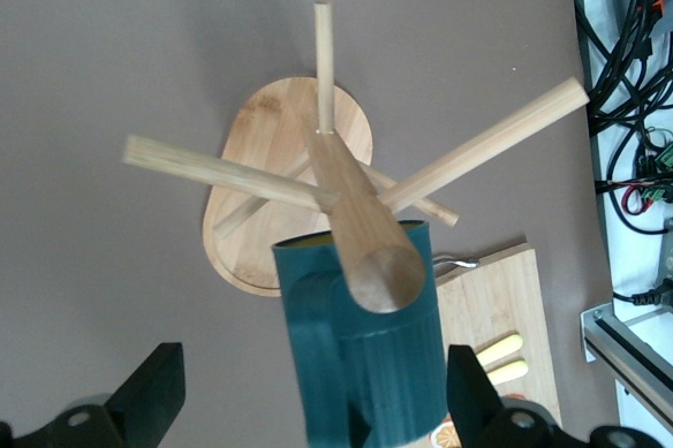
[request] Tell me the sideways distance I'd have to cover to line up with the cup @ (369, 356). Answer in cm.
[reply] Right 2.0 cm
